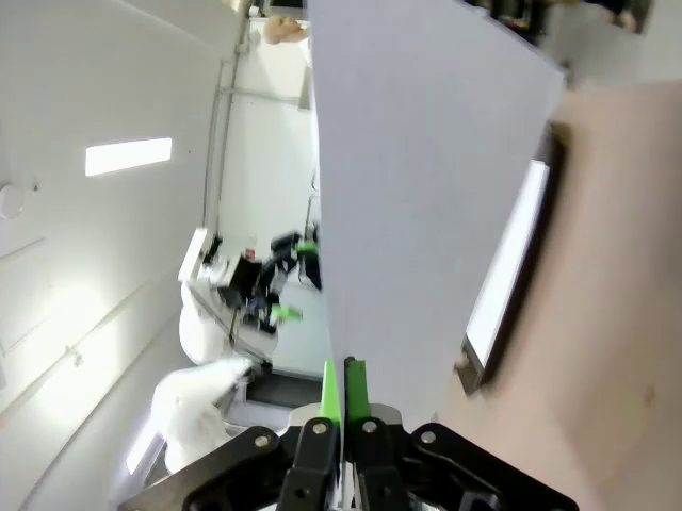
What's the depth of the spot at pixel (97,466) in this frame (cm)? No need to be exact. 232 centimetres
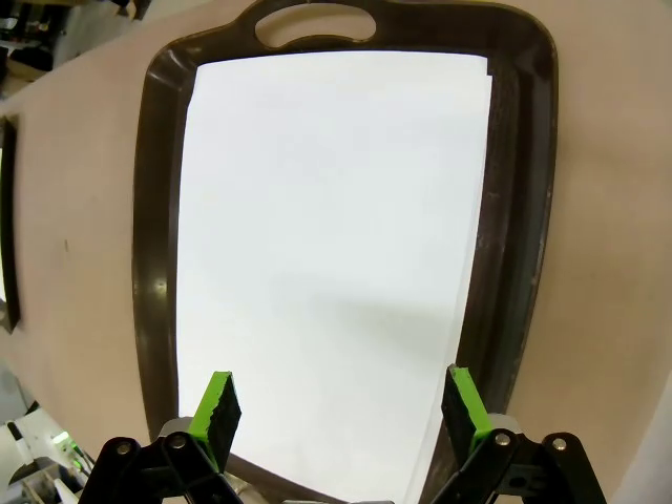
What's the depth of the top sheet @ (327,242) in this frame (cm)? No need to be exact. 23 centimetres
